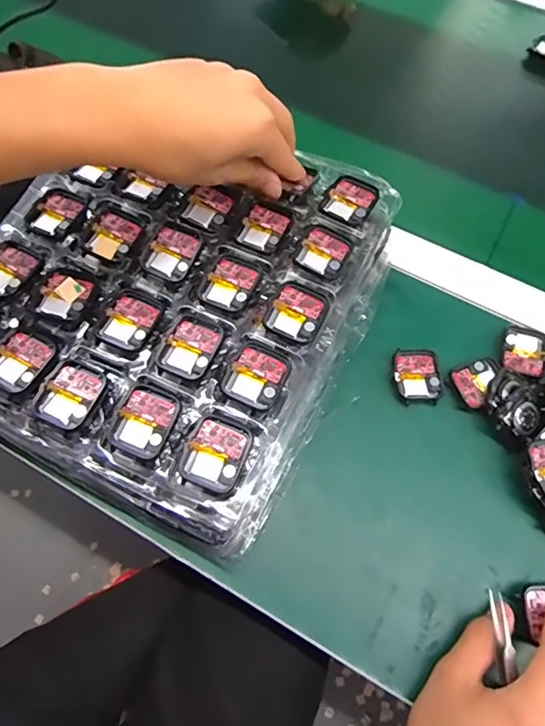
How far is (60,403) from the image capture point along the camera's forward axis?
0.309 metres

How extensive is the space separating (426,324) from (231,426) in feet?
0.663

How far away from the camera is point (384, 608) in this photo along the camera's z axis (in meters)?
0.331

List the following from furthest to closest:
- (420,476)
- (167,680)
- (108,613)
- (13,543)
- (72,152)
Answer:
(13,543) → (108,613) → (167,680) → (420,476) → (72,152)

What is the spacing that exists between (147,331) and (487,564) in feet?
0.954

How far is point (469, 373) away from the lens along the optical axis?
1.284ft

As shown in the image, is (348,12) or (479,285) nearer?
(479,285)

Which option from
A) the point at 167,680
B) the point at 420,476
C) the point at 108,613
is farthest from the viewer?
the point at 108,613

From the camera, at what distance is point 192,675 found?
1.345ft

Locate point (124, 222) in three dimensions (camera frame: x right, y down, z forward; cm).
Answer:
(-11.2, -10.6, 36.5)

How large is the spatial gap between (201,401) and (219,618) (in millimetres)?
232

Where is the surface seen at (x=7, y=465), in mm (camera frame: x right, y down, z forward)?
(-579, 225, 1055)

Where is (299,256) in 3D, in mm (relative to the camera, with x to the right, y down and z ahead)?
(20, -78, 354)

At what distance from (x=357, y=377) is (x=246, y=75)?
0.742 feet

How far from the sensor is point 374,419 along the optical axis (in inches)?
14.94

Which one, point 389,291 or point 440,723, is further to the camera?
point 389,291

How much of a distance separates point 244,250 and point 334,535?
0.726 ft

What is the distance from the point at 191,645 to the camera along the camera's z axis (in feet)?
1.393

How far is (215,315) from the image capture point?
338 millimetres

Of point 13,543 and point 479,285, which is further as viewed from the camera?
point 13,543

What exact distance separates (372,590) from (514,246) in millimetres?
337

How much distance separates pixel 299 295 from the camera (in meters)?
0.342

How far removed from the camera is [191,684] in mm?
406
